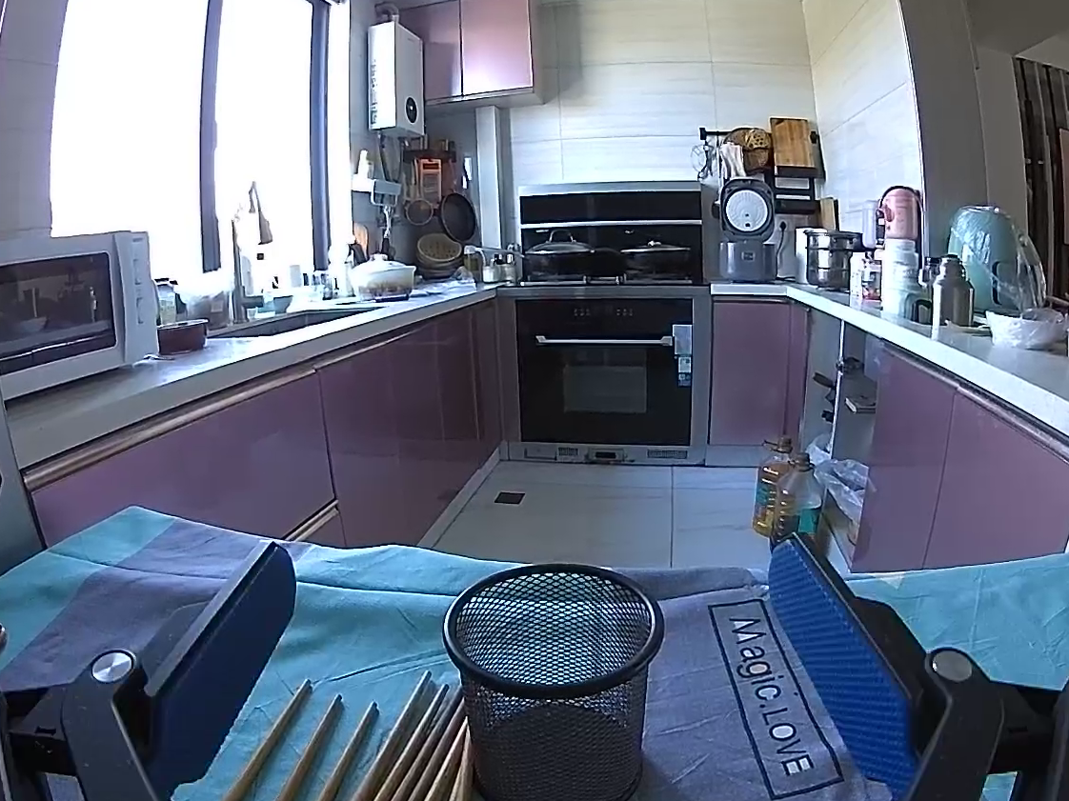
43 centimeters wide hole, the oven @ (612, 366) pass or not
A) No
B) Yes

A) No

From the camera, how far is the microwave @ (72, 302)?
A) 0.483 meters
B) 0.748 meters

B) 0.748 meters

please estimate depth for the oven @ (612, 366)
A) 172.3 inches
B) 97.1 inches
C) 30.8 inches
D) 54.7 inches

B) 97.1 inches

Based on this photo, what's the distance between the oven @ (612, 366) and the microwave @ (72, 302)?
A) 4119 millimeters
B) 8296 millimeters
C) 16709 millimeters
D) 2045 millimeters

D) 2045 millimeters

